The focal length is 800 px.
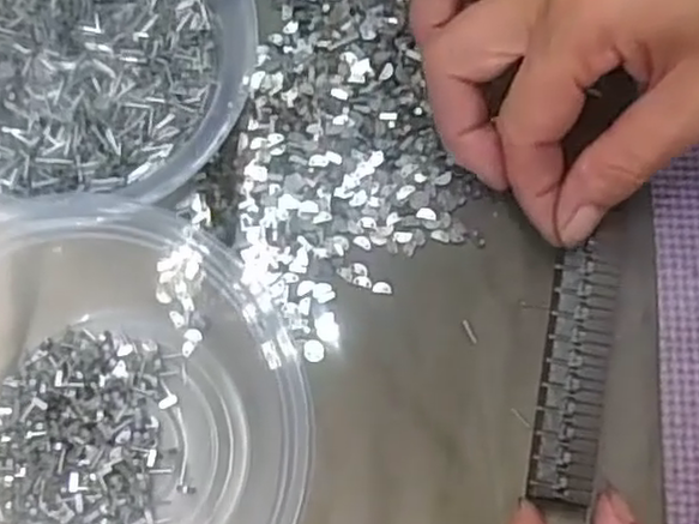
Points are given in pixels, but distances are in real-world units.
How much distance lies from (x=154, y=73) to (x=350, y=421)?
0.431 feet

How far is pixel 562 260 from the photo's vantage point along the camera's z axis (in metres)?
0.276

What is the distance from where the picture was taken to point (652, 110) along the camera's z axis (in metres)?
0.244

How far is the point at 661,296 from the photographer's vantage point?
28.9 centimetres

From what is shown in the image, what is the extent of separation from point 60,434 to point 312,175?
12.3cm

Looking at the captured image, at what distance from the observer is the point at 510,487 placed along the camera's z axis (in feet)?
0.870

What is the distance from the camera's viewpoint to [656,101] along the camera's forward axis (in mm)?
243

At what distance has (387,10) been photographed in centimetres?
29.5

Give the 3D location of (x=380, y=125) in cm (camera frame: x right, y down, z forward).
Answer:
(1.0, -4.7, 28.7)

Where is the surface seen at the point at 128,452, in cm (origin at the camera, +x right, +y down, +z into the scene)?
(-7.3, 6.3, 25.7)

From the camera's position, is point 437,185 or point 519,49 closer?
point 519,49

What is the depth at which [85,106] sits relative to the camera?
0.263 meters

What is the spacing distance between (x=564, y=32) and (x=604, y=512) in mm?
140

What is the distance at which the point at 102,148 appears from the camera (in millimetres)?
259

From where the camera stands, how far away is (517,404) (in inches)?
10.64

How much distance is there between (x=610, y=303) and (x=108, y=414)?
0.172 meters

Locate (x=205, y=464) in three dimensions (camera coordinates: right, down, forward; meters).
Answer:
(-0.048, 0.067, 0.258)

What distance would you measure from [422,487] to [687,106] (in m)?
0.138

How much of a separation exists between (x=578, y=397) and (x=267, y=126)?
0.458 ft

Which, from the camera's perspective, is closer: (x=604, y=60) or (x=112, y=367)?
(x=604, y=60)

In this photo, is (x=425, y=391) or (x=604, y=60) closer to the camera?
(x=604, y=60)
